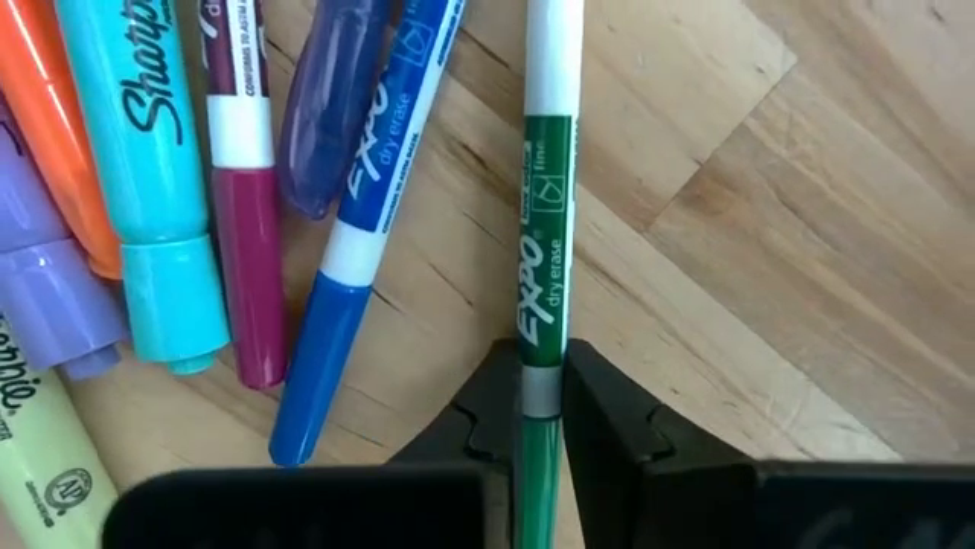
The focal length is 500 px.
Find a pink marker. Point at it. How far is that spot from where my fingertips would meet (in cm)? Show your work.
Where the fingertips would meet: pixel (544, 360), depth ≈ 10.9 cm
Pink marker: pixel (232, 25), depth ≈ 8.6 cm
Ahead = object depth - fingertip depth = 8.6 - 10.9 = -2.3 cm
Right of the fingertips ≈ -5.7 cm
Down from the fingertips ≈ -6.3 cm
Total distance = √(ahead² + right² + down²) = √((-2.3)² + (-5.7)² + (-6.3)²) = 8.8 cm
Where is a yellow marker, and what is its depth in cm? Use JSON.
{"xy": [58, 494], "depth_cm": 10.9}
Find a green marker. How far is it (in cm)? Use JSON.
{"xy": [553, 67], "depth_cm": 8.5}
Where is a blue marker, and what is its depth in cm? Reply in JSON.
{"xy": [310, 363], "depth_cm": 10.3}
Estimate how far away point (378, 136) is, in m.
0.090
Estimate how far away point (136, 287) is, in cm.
9.4
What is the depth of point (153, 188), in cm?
8.9
